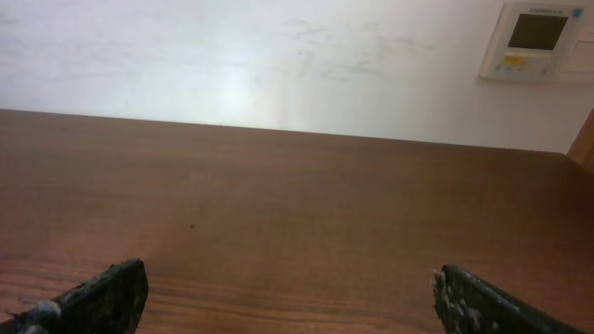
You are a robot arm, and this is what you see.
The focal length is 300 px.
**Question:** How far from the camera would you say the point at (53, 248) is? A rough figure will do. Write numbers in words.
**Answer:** Twelve inches

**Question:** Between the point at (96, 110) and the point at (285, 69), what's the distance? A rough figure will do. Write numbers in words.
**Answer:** Sixteen inches

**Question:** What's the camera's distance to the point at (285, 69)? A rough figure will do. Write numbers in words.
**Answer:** Twenty-three inches

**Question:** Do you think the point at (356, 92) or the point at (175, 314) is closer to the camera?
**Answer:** The point at (175, 314)

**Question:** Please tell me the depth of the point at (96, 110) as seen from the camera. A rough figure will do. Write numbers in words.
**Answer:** Twenty-five inches

